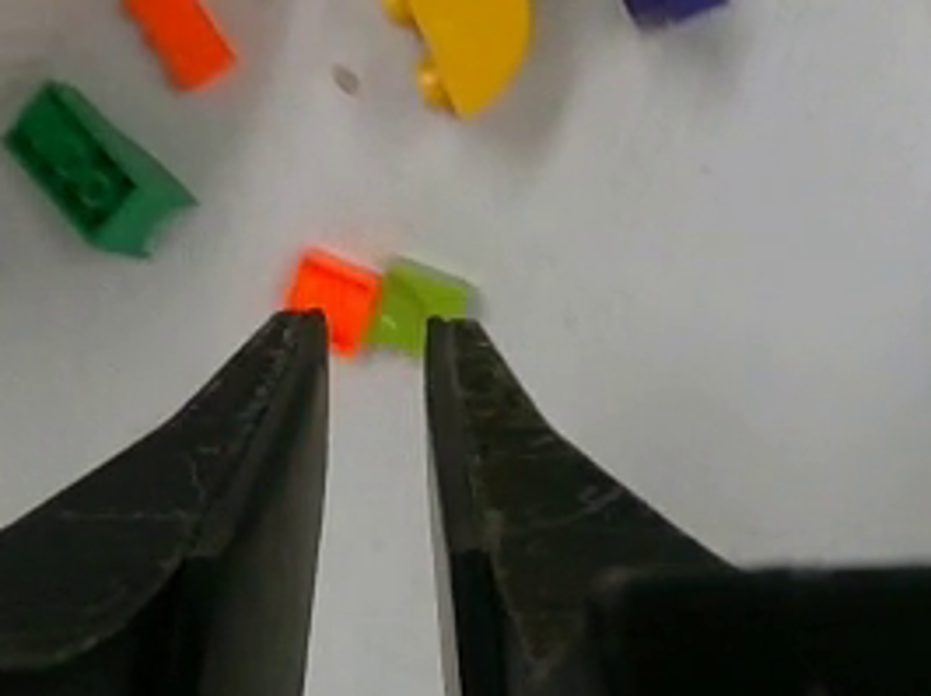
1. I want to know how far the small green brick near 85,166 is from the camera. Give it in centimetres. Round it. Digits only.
25
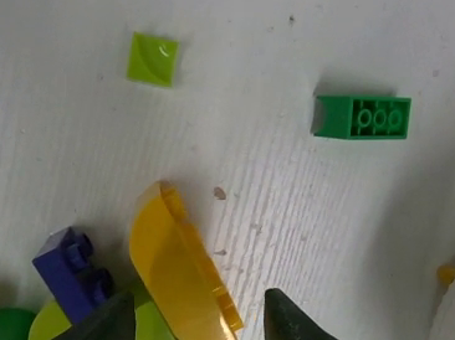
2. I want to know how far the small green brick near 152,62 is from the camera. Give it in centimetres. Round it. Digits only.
17
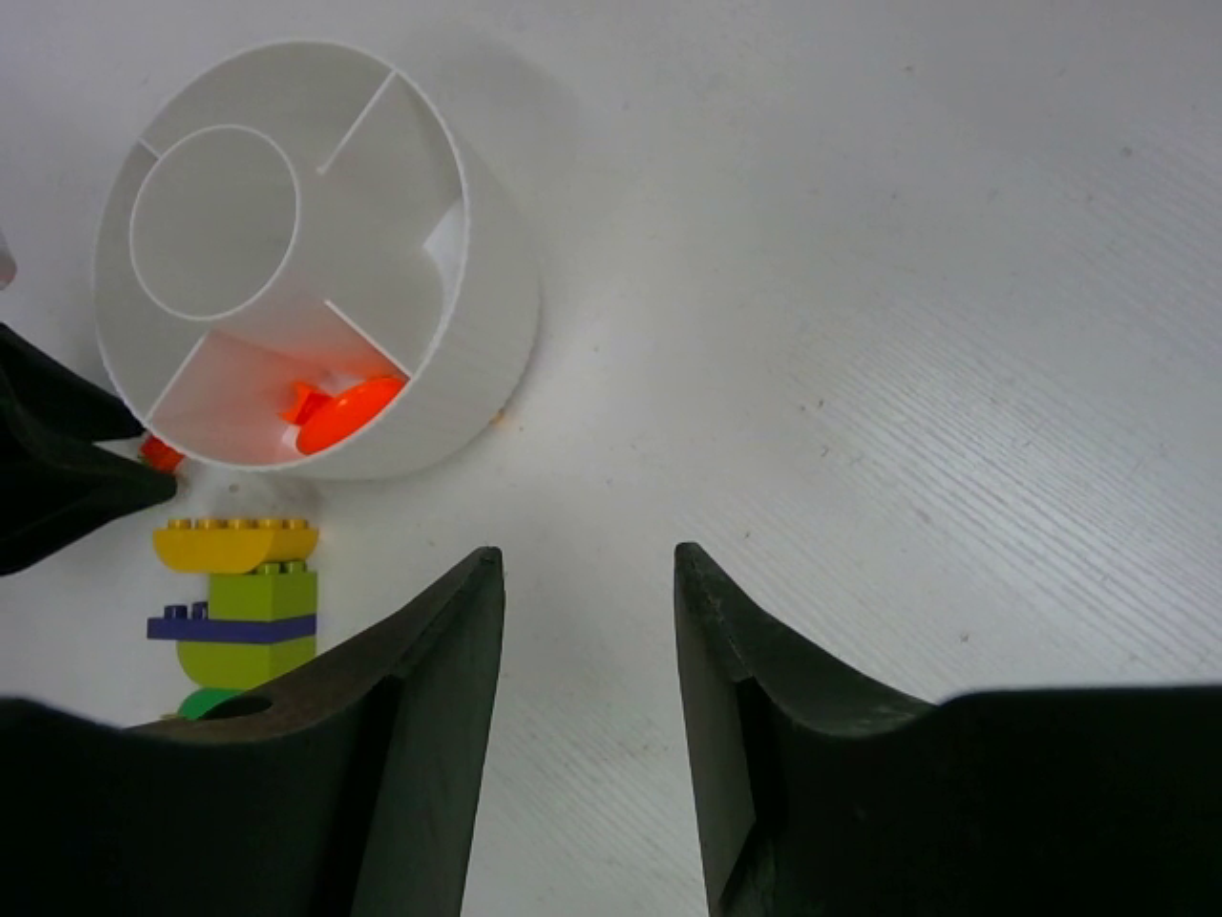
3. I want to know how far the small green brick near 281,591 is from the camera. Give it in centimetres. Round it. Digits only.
32
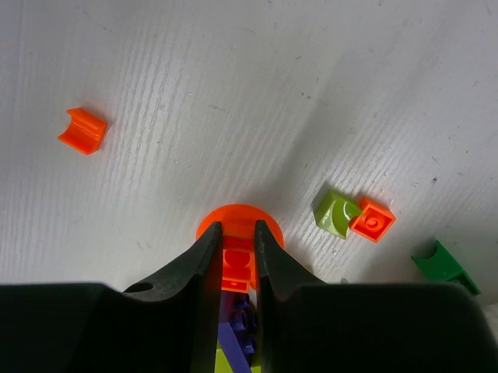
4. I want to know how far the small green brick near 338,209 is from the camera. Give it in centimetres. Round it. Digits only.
14
